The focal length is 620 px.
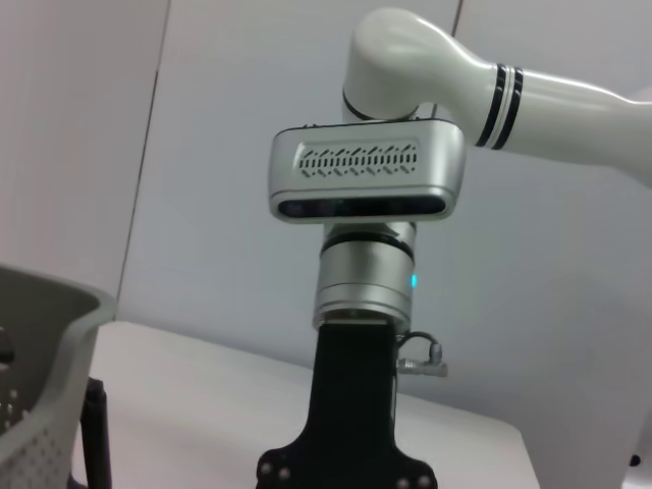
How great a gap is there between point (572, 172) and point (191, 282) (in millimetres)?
548

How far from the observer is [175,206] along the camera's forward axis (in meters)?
0.90

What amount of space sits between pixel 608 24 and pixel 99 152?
26.70 inches

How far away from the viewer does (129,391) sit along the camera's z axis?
67.5cm

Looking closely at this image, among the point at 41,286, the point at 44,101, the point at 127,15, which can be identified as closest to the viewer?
the point at 41,286

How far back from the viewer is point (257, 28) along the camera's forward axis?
33.61 inches

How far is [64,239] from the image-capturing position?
0.81m

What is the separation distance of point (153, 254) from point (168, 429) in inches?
14.10

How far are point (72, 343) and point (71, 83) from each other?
53.2 cm

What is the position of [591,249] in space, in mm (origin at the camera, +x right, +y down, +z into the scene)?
(361, 2, 831)

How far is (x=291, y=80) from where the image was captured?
858 mm

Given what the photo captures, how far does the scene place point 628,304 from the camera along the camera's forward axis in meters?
0.83

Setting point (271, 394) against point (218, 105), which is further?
point (218, 105)

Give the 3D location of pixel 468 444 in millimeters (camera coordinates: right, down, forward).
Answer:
(173, 229, 727)

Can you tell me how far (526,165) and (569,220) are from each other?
93 millimetres

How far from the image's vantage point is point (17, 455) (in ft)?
0.87

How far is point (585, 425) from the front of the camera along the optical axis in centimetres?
85.7

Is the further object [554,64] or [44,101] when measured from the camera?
[554,64]

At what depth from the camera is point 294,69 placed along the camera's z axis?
0.85 meters

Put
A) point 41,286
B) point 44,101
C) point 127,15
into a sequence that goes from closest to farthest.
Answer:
point 41,286, point 44,101, point 127,15

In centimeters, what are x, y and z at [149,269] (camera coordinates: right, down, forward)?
(-24.9, 3.2, 91.5)

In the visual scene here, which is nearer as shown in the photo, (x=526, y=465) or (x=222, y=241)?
(x=526, y=465)

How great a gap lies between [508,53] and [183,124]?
1.481 feet
